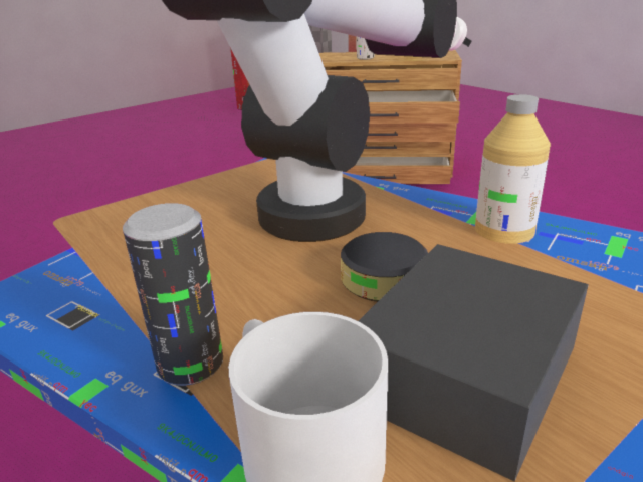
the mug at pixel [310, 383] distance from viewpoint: 373 mm.
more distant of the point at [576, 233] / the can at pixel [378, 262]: The point at [576, 233].
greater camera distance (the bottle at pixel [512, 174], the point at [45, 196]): The point at [45, 196].
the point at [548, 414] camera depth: 373 mm.
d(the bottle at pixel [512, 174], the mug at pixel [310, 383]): 321 mm.
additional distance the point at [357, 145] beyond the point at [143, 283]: 239 mm.
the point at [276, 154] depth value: 599 mm.
